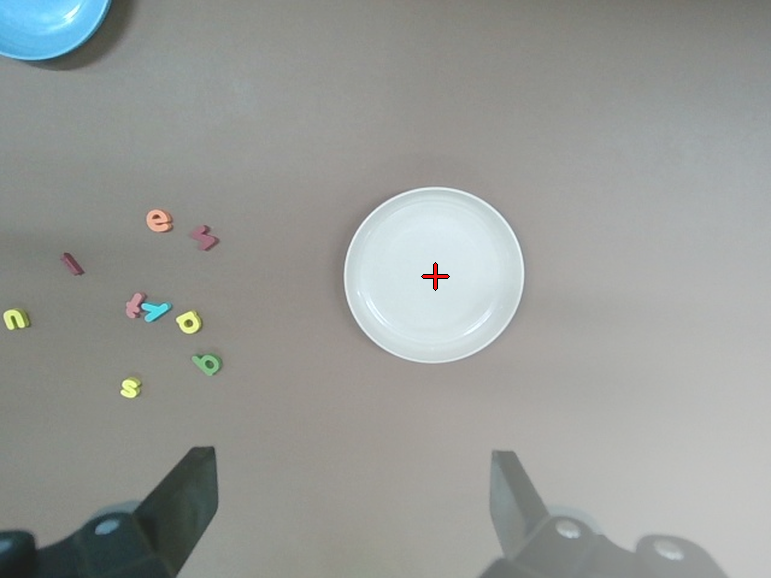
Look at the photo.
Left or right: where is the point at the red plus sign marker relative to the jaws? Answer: right
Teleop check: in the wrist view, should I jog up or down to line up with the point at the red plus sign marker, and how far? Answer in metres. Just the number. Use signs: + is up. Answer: 0.033
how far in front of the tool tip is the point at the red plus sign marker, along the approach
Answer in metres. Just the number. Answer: 0.378
